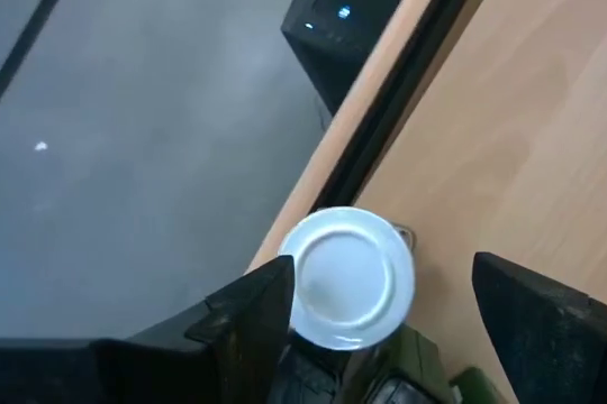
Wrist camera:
**left or right of the gripper, the white-lidded jar seen at (349, 278)? Tell me briefly.**
I'm going with left.

